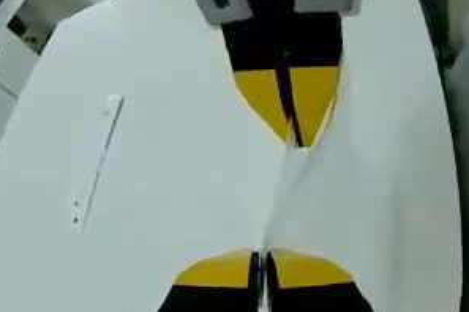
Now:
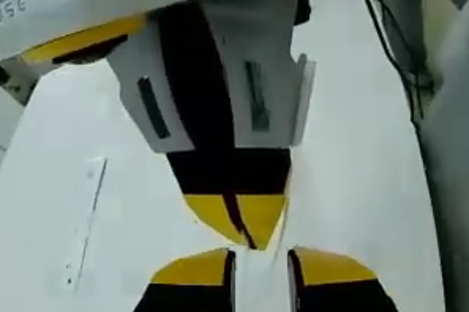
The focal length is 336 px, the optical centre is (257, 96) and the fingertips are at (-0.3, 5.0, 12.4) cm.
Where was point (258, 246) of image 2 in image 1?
[304, 143]
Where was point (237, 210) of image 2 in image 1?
[289, 88]
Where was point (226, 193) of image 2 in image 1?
[279, 67]
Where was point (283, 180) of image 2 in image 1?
[337, 54]
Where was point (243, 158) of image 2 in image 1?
[302, 23]
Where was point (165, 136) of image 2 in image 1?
[223, 5]
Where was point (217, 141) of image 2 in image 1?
[276, 6]
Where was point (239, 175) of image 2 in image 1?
[295, 43]
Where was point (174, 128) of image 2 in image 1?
out of view
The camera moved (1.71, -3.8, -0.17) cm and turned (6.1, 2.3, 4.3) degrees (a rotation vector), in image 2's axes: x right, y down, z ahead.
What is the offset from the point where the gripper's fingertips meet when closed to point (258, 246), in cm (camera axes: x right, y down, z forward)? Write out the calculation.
Match in image 1: (304, 143)
Lens distortion: too large to triangulate
Depth by eye ≈ 15.7 cm
Right of the camera ≈ 0.0 cm
Down from the camera ≈ 7.6 cm
From the fingertips = (right, down, depth) − fingertips = (0.0, 7.6, 15.7) − (-0.3, 5.0, 12.4) = (0.3, 2.6, 3.3) cm
Between the fingers? no
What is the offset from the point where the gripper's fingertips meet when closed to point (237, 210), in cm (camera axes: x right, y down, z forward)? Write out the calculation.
Match in image 1: (289, 88)
Lens distortion: small
Without the rotation = (289, 88) rotated by (-6.1, -2.3, -4.3) degrees = (276, 122)
Shift in y = 122 − 210 = -88 px
Pixels from centre = 122 − 96 = 26 px
Depth = (focal length × move down − pixels from centre × move ahead) / shift = (336 × (-3.8) − 26 × (-0.17)) / (-88) = (-1276.8 − (-4.42)) / (-88) = -1272.38 / (-88) = 14.5 cm
Right of the camera ≈ -0.9 cm
Down from the camera ≈ 5.1 cm
From the fingertips = (right, down, depth) − fingertips = (-0.9, 5.1, 14.5) − (-0.3, 5.0, 12.4) = (-0.6, 0.1, 2.1) cm
Between the fingers? no
